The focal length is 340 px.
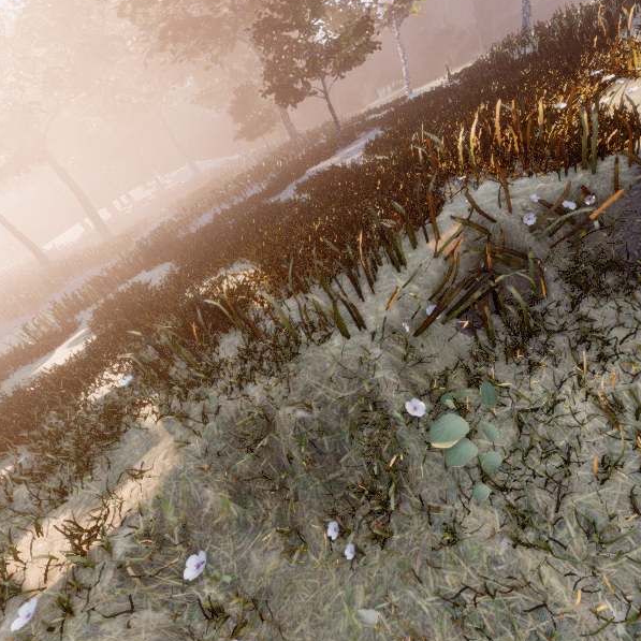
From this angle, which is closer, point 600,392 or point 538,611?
point 538,611

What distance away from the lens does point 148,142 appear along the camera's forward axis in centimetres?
6303

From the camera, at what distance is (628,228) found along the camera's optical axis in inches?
212

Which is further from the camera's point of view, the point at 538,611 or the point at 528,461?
the point at 528,461

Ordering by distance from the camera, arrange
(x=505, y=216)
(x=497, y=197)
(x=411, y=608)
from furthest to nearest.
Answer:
(x=497, y=197), (x=505, y=216), (x=411, y=608)

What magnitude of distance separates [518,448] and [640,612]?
60.2 inches

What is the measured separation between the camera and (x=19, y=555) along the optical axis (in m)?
4.59

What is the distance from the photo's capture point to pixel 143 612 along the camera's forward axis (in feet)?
12.1

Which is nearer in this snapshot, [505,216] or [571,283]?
[571,283]

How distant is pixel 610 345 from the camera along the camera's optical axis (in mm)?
4363

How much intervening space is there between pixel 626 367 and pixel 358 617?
411 centimetres

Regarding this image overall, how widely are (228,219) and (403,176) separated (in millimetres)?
11545

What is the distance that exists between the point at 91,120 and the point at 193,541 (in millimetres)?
72375

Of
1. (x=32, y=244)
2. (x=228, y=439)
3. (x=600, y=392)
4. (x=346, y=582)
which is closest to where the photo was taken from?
(x=346, y=582)

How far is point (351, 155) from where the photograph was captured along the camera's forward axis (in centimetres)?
1839

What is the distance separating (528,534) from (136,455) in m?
5.19

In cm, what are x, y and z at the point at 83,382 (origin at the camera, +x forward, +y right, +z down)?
(814, -561, 149)

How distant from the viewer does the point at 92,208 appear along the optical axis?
4386 centimetres

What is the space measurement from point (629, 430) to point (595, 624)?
189 cm

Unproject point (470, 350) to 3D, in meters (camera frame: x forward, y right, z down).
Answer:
(5.43, 2.39, 0.49)

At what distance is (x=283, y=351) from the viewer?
5.38 meters

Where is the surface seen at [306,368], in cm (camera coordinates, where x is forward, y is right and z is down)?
(503, -20, 72)

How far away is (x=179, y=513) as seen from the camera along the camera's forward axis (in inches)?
175
